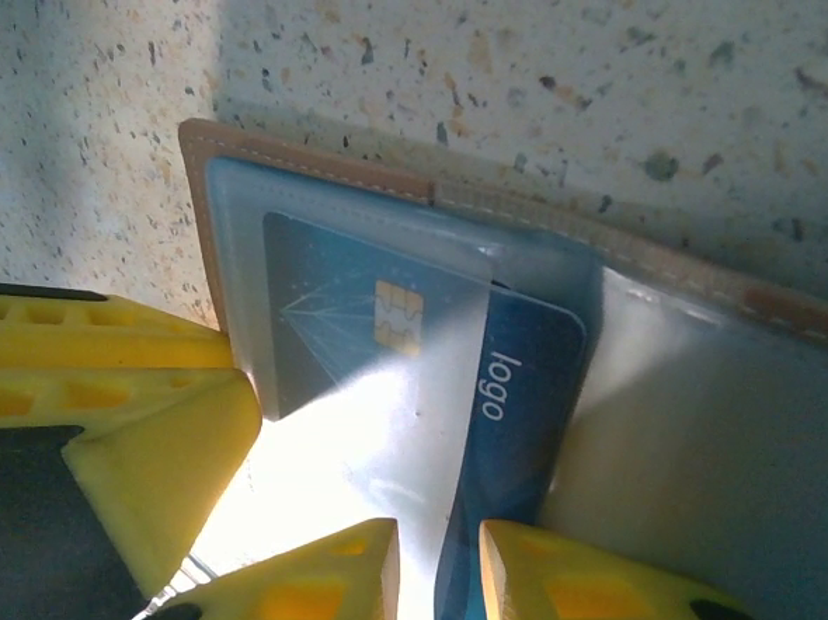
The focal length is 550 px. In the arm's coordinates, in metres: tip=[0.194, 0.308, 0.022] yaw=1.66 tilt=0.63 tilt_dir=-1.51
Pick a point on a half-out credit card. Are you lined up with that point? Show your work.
Half-out credit card: pixel (500, 400)
Where the gripper would land if it went straight down: (453, 534)
Offset right in the image ≈ 0.009 m
Offset up in the image ≈ 0.031 m
Image right, in the arm's axes = (cos(yaw), sin(yaw)) = (cos(1.66), sin(1.66)) = (-0.089, 0.996)
Image up, in the arm's axes = (-sin(yaw), cos(yaw)) = (-0.996, -0.089)
Move = offset right × image right + offset up × image up = 0.009 × (-0.089, 0.996) + 0.031 × (-0.996, -0.089) = (-0.032, 0.006) m
Target = tip + move = (0.194, 0.308) + (-0.032, 0.006) = (0.162, 0.314) m
Distance to move = √((-0.032)² + 0.006²) = 0.033 m
Lined up (within 0.02 m)? 0.033 ≥ 0.02, so no
